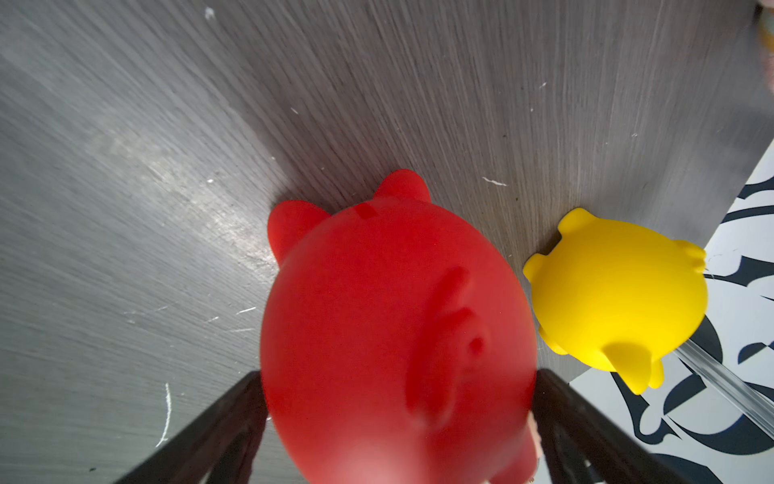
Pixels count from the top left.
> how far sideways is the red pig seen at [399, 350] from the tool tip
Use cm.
0.1 centimetres right
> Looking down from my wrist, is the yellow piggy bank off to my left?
No
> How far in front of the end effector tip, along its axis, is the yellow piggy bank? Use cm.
About 8.6 centimetres
